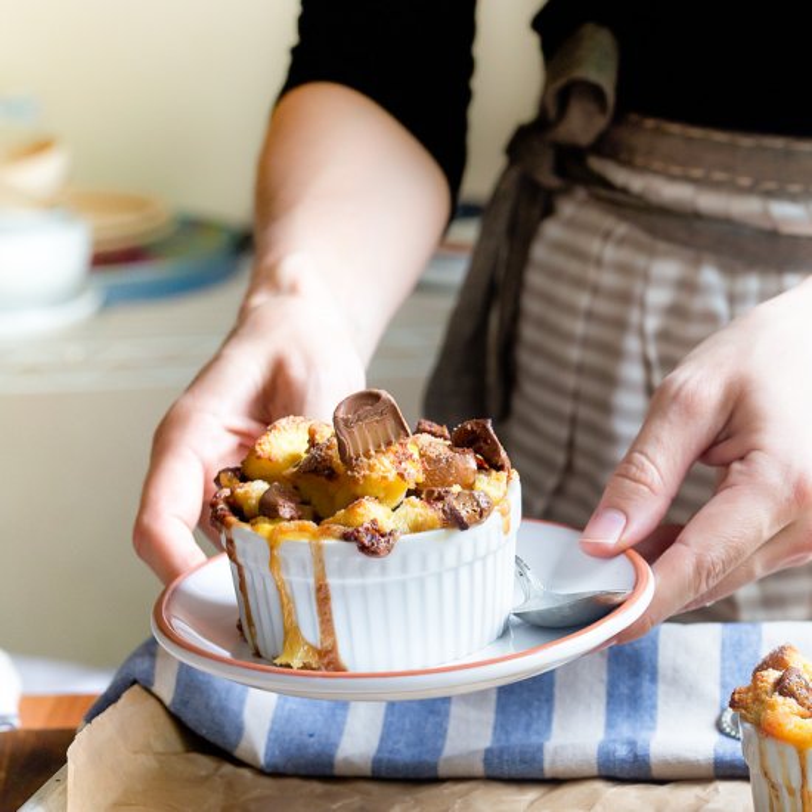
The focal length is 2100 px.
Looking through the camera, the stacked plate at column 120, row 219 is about one hundred fifty-five centimetres away.
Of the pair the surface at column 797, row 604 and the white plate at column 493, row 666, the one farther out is the surface at column 797, row 604.
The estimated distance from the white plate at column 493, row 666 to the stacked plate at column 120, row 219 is ninety-three centimetres.
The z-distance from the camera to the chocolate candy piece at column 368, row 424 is seventy-three centimetres.
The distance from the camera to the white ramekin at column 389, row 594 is seventy-three centimetres.
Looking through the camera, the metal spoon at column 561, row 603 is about seventy-five centimetres away.
